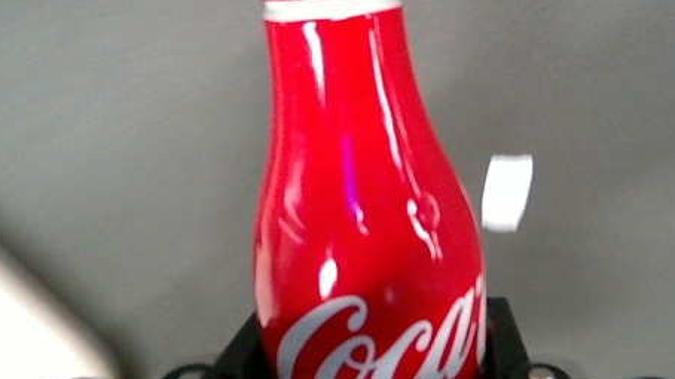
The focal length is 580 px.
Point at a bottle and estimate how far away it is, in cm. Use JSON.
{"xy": [369, 260], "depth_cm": 10.6}
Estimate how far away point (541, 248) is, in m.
0.237
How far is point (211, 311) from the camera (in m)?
0.244
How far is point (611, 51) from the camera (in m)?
0.218
